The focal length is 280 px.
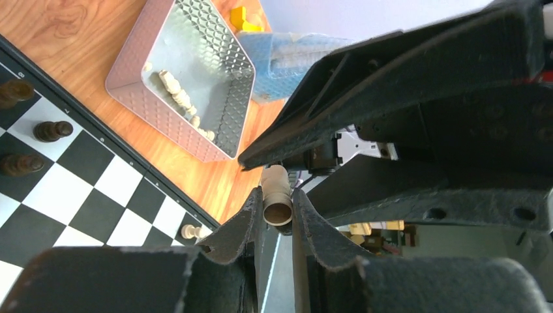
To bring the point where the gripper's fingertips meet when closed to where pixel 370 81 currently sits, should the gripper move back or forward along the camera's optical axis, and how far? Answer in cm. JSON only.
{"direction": "back", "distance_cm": 3.9}

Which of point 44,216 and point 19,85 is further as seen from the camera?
point 44,216

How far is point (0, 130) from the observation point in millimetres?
187

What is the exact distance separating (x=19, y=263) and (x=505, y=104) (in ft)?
0.961

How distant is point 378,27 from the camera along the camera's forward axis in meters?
0.673

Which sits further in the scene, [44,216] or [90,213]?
[90,213]

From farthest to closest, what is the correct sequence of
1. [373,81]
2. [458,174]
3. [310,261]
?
[458,174]
[373,81]
[310,261]

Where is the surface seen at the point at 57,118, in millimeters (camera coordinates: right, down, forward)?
(-175, -32, 217)

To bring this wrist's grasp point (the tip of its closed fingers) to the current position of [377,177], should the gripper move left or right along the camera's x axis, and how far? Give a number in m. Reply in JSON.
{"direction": "right", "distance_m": 0.054}

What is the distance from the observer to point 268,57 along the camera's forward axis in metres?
0.461

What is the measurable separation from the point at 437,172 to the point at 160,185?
0.267 metres

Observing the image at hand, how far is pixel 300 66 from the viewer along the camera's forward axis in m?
0.455

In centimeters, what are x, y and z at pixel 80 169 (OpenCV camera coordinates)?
(-16.6, 0.8, 23.1)

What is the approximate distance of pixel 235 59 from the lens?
44.4 centimetres

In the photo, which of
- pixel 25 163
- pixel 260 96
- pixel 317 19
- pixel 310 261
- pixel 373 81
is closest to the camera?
pixel 310 261

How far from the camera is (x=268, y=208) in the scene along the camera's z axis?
0.135 metres

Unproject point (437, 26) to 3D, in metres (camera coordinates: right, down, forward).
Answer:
(0.058, -0.050, 0.104)

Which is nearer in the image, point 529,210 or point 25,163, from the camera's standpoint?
point 529,210

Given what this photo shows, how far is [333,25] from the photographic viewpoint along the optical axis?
69.4 centimetres

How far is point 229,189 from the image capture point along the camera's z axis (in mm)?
454

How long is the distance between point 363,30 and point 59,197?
0.692 m

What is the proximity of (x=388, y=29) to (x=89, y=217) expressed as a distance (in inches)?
27.72

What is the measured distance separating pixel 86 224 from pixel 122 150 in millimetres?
72

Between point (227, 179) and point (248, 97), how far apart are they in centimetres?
13.4

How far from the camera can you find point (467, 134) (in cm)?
12.6

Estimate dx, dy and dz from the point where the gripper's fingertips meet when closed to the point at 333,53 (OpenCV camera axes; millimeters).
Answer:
(30, -75, 4)

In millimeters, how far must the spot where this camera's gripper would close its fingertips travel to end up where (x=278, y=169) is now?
24
